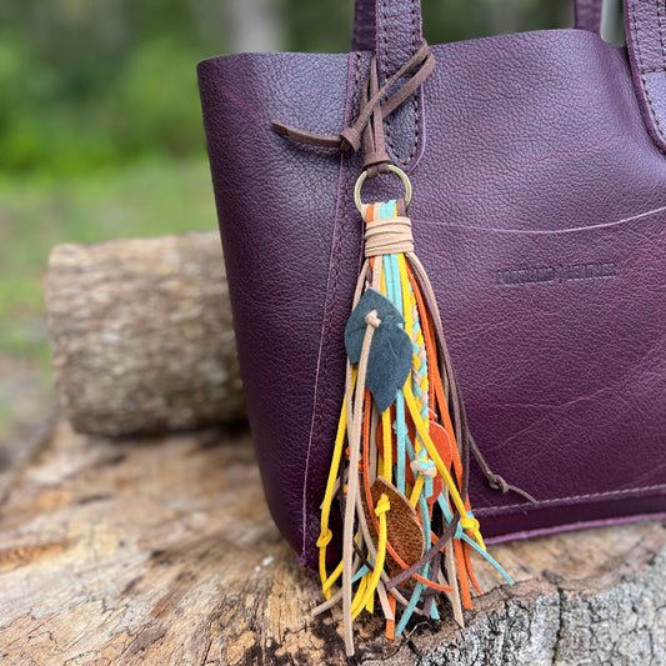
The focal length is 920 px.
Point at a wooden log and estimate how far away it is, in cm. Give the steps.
Location: (143, 335)
Opposite edges: (98, 245), (190, 427)
Size in pixels = √((190 − 98)² + (427 − 245)²) = 204 px
Actual size ≈ 14.2 cm
Depth = focal length × actual size ÷ size in pixels = 920 × 14.2 ÷ 204 = 64.0 cm
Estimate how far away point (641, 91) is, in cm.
46.1
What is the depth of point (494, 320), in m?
0.438
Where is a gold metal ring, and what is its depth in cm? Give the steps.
Location: (394, 171)
Opposite edges: (354, 191), (409, 180)
Size in pixels = √((409 − 354)² + (191 − 180)²) = 56 px
Actual size ≈ 2.6 cm
Depth = focal length × actual size ÷ size in pixels = 920 × 2.6 ÷ 56 = 42.7 cm
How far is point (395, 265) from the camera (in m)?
0.412
